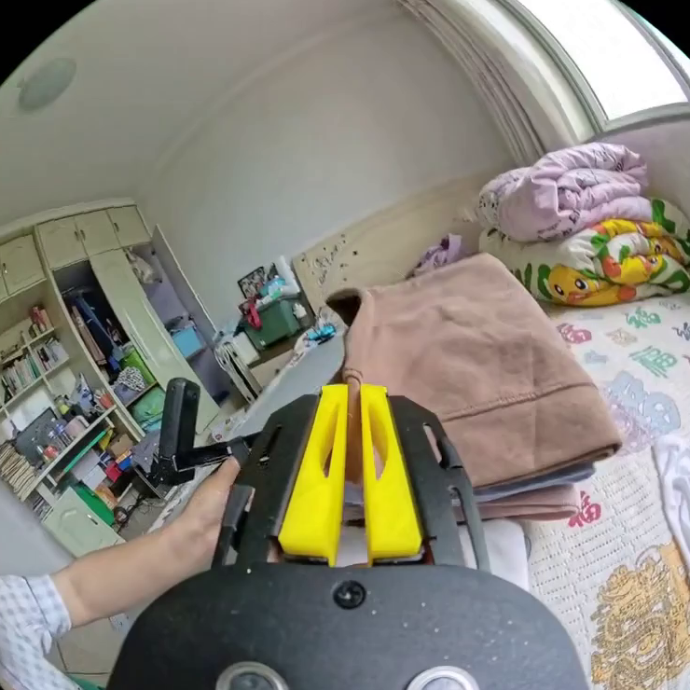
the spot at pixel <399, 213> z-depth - 229 centimetres
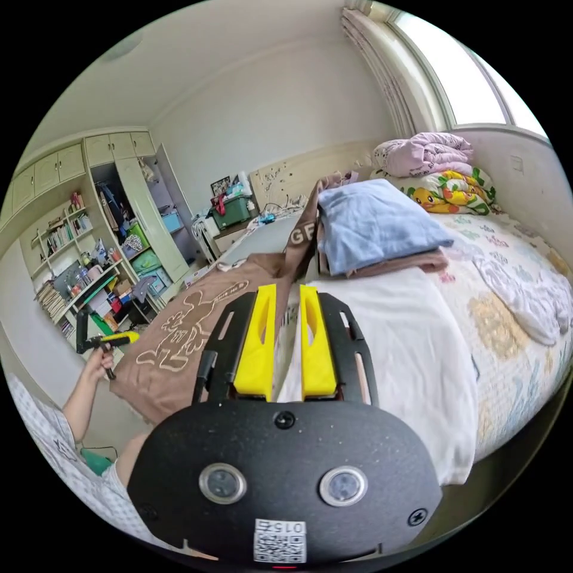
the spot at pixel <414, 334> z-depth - 24 centimetres
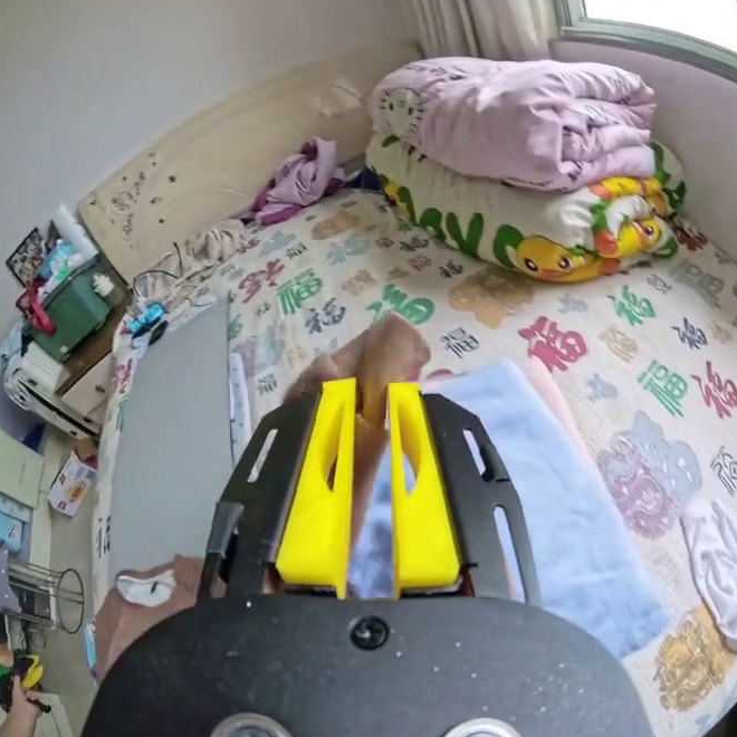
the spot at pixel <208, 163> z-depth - 152 centimetres
